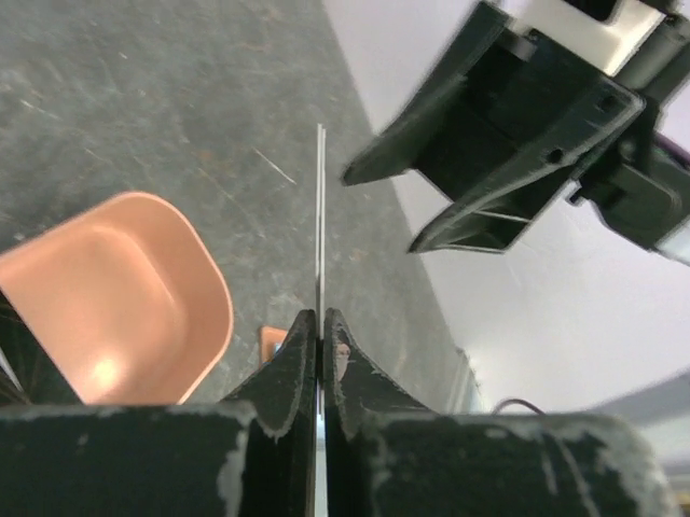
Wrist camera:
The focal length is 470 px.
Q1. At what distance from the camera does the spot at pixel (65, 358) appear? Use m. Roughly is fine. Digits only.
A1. 0.22

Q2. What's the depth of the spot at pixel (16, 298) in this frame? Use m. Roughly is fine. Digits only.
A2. 0.20

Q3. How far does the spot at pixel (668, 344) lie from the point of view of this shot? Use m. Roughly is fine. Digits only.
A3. 0.75

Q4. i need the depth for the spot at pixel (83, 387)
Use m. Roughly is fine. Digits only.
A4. 0.22

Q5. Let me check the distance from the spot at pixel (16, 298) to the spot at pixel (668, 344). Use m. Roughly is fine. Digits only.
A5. 0.86

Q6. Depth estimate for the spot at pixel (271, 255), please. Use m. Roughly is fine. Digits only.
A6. 0.41

